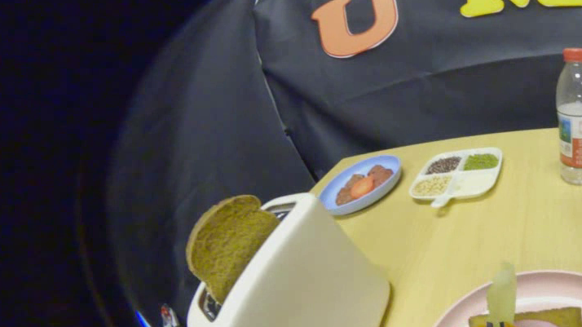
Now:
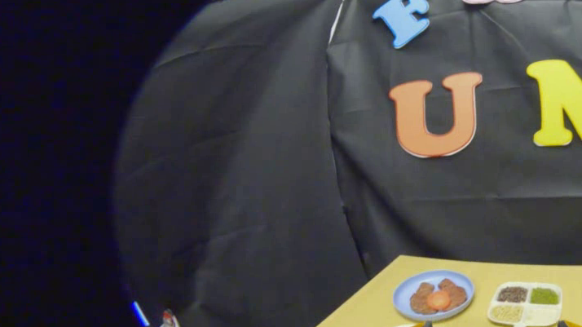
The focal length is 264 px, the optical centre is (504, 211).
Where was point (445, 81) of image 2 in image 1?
out of view
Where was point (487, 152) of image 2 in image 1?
[412, 33]
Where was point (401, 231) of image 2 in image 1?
[343, 138]
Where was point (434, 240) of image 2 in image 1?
[373, 133]
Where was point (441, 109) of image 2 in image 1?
[362, 12]
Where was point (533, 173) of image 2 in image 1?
[466, 43]
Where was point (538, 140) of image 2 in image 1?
[466, 12]
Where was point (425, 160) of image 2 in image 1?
[351, 58]
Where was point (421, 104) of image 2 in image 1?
[342, 14]
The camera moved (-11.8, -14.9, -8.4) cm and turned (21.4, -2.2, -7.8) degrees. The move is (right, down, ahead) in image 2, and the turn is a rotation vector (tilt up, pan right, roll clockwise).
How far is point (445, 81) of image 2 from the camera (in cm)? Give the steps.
Same point in image 1: out of view, so can't triangulate
Estimated depth ≈ 74.8 cm
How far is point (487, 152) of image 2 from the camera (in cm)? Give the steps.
Same point in image 1: (412, 33)
Lens distortion: too large to triangulate
Estimated depth ≈ 80.2 cm
